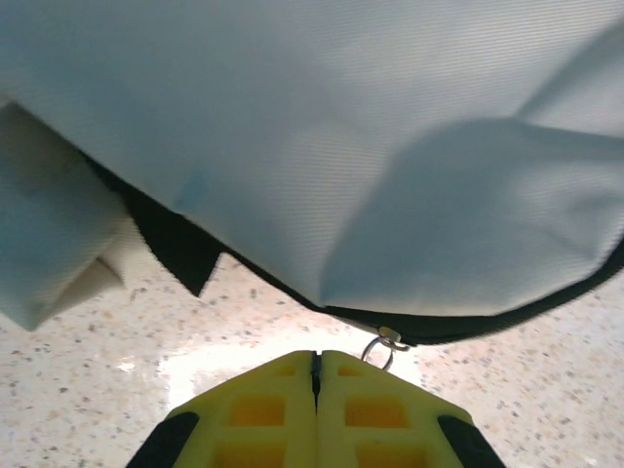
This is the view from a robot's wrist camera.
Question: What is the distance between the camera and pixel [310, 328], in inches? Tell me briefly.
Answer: Pixel [310, 328] appears at a camera distance of 6.7 inches.

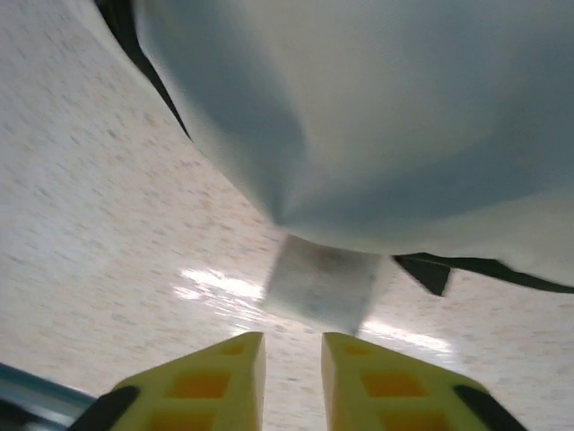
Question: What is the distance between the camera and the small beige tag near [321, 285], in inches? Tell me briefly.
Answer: The small beige tag near [321, 285] appears at a camera distance of 6.2 inches.

